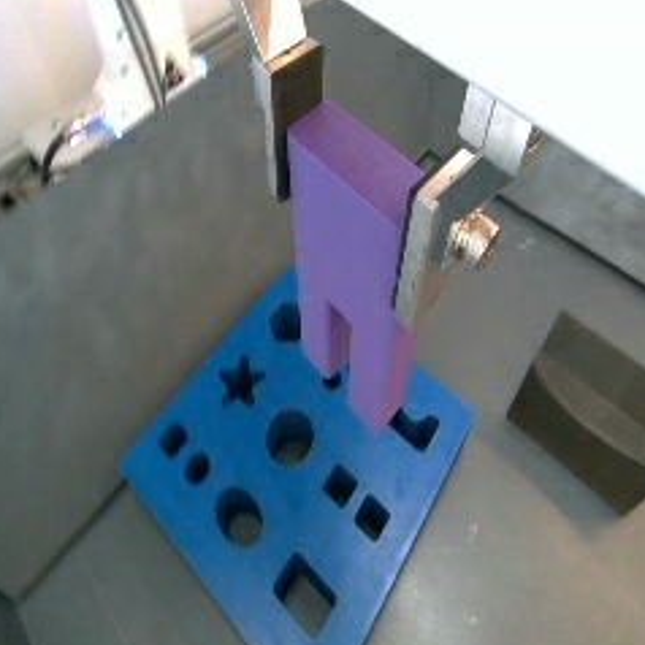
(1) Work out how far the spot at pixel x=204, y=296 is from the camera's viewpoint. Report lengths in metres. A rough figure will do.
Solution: Somewhere near 0.46 metres.
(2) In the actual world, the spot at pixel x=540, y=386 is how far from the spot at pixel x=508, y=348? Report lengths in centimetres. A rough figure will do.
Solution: Best guess: 10 centimetres.
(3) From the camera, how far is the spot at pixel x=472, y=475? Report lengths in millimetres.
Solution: It's about 411 millimetres away.
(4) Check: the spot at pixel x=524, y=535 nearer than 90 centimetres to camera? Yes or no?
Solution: yes
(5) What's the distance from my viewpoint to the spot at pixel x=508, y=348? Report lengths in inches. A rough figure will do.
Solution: That's 19 inches.
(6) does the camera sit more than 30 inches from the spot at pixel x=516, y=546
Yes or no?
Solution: no
